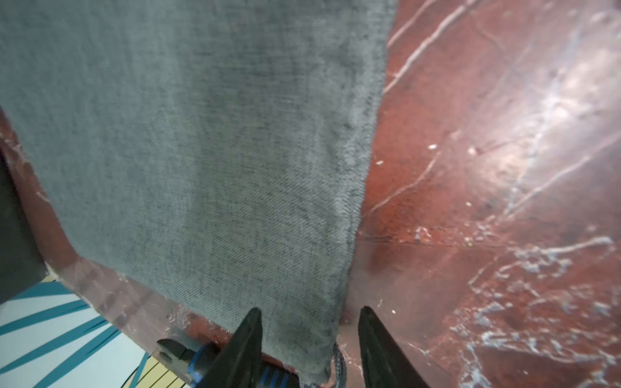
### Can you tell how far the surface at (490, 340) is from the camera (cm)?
9.6 centimeters

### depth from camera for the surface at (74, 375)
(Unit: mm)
276 millimeters

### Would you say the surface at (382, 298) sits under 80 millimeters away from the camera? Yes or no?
no

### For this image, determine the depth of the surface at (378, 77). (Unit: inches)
2.8 inches

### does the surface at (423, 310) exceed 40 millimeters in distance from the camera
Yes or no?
yes

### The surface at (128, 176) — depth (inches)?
4.8 inches

